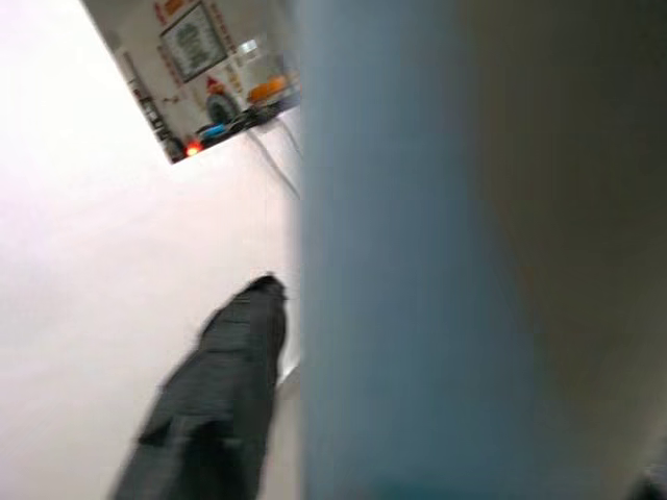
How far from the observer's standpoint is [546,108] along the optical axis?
0.135ft

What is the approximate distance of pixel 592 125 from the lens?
42mm

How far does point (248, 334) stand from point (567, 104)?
6.1cm

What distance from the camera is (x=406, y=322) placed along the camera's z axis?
1.95 inches

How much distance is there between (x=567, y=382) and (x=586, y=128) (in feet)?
0.102

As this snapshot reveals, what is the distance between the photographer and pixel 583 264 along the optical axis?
45mm

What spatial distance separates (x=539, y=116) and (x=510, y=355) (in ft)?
0.090

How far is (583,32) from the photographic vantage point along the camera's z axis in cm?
4.0

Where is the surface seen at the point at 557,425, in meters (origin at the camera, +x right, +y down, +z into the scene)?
(0.030, 0.024, 0.055)

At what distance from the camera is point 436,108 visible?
0.137 feet

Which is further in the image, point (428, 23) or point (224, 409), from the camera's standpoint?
point (224, 409)

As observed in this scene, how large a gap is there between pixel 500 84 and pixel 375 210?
0.059ft

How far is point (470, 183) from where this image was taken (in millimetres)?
43

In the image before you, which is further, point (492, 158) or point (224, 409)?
point (224, 409)

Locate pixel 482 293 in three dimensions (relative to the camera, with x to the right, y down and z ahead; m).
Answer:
(0.017, 0.006, 0.047)

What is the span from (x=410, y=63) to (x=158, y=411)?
6.2 cm

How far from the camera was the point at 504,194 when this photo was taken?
0.043m

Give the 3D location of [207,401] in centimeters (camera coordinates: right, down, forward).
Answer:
(-2.0, 2.5, 6.5)

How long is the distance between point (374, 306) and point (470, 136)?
22 mm

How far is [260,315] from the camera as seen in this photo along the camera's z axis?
8.5 cm
